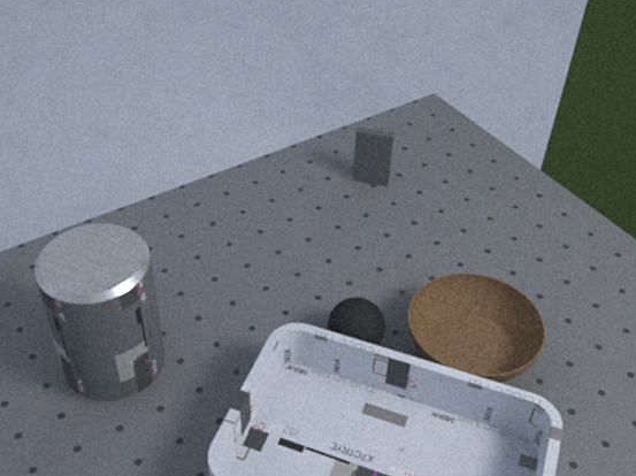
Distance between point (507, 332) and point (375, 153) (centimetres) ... 21 centimeters
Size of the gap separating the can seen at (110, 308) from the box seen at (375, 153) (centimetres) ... 25 centimeters
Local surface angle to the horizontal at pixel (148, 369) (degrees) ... 90°
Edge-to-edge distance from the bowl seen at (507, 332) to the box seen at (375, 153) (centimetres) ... 15 centimeters
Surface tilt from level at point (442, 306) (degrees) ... 48°
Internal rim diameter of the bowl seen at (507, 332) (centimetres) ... 10 centimeters
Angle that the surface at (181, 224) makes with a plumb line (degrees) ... 90°
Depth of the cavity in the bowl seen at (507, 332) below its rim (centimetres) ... 3 centimeters
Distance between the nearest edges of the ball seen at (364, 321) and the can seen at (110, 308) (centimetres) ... 12 centimeters
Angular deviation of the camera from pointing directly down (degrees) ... 47°
